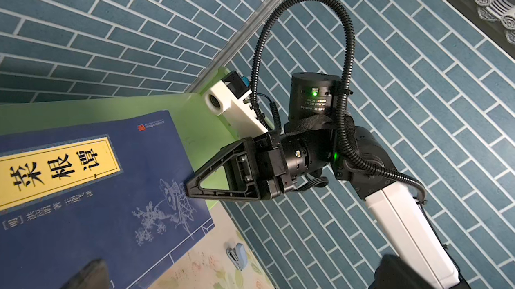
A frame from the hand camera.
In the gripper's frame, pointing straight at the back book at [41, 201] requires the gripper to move down.
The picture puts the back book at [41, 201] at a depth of 180 millimetres.
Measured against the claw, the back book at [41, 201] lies left.
